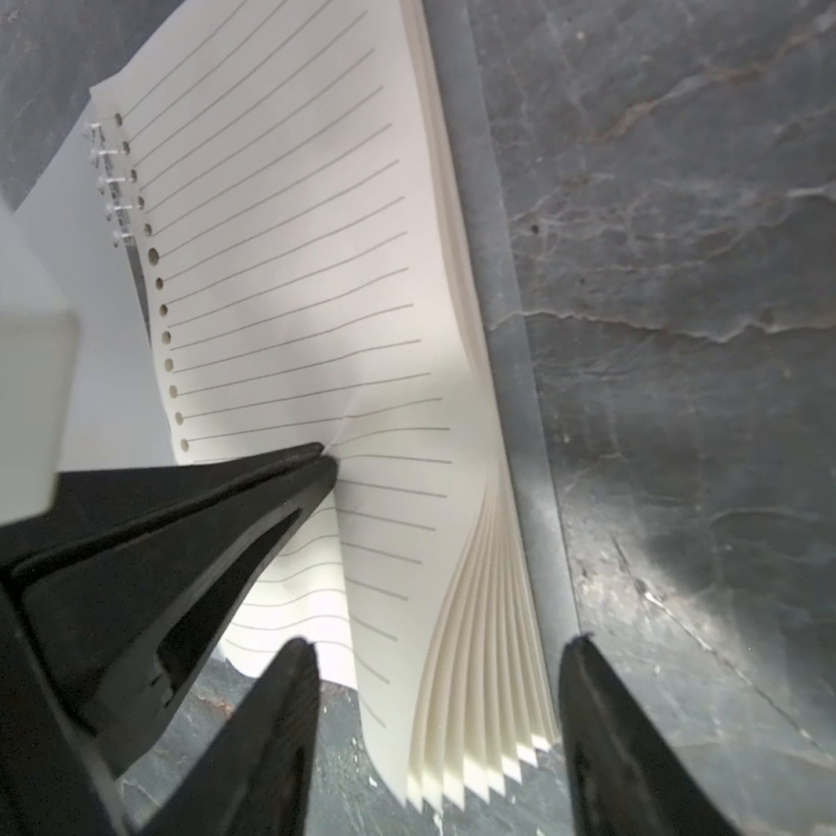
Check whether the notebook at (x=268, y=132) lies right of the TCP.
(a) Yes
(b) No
b
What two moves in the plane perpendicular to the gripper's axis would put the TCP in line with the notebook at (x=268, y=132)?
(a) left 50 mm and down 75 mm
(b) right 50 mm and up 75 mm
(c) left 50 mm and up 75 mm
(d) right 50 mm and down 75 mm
c
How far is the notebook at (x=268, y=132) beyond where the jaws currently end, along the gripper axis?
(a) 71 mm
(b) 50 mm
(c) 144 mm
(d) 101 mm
d
